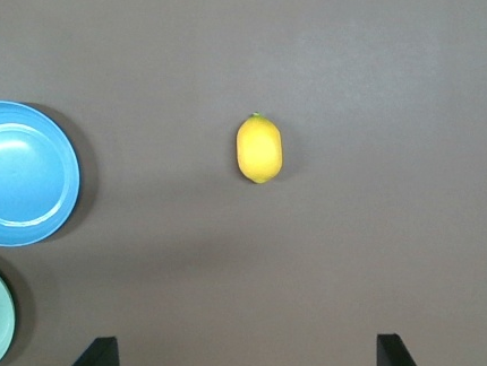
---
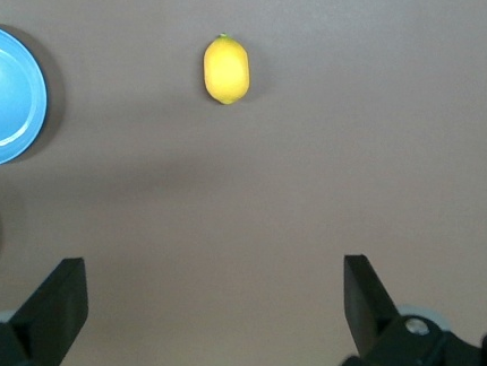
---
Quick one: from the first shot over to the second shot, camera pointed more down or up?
down
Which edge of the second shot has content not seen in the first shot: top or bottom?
bottom
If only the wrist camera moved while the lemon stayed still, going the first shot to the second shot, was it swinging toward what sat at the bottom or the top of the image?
the bottom
